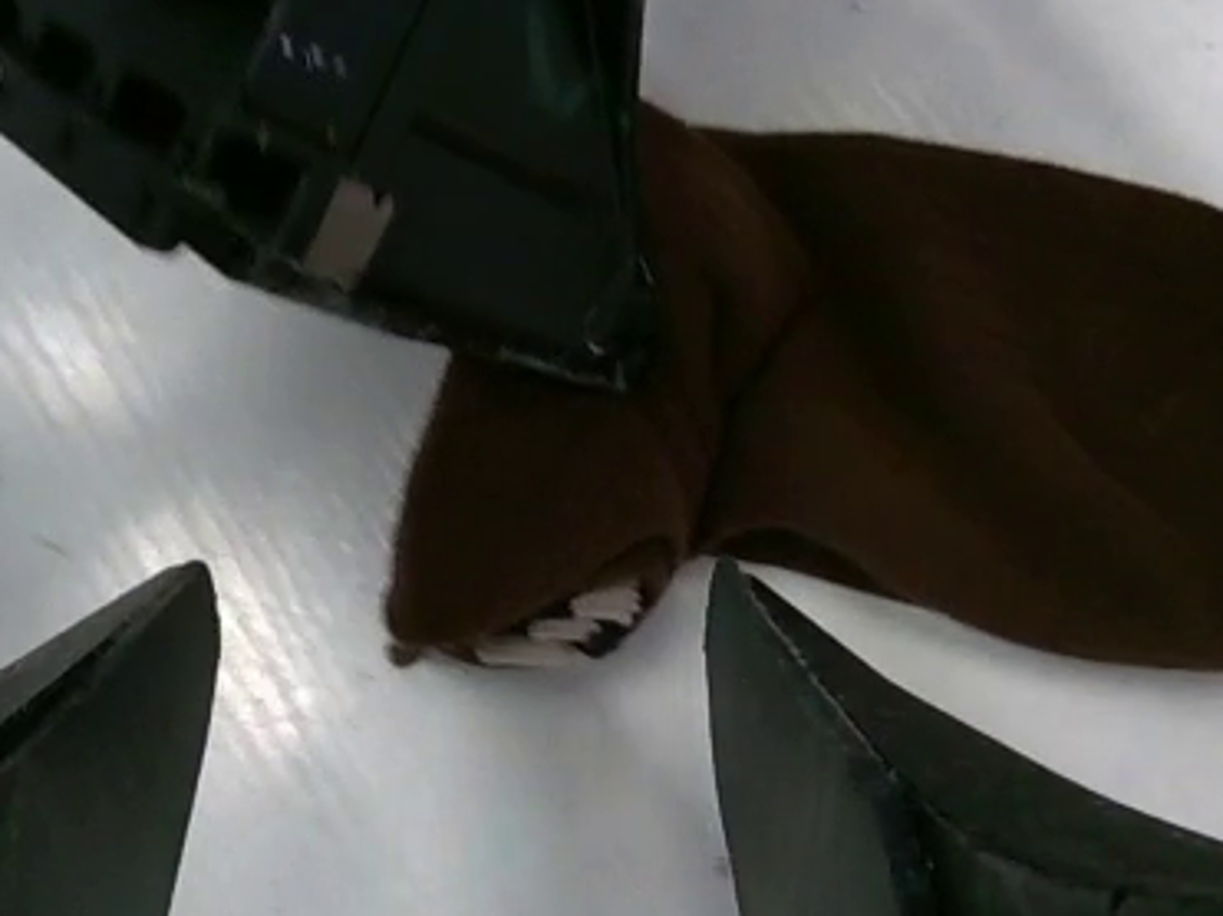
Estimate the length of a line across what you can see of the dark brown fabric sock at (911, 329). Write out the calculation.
Real size ≈ 7.5 cm
Endpoints: (909, 602), (913, 144)
Size in pixels = √((913 − 909)² + (602 − 144)²) = 458 px
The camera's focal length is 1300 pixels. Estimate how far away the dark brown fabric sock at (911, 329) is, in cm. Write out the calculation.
Distance = focal length × real size ÷ size in pixels = 1300 × 7.5 ÷ 458 = 21.3 cm
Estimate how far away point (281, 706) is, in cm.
22.7
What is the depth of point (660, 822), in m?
0.22
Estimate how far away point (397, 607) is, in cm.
20.0
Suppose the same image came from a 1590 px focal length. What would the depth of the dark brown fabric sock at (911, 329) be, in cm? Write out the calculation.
Distance = focal length × real size ÷ size in pixels = 1590 × 7.5 ÷ 458 = 26.0 cm
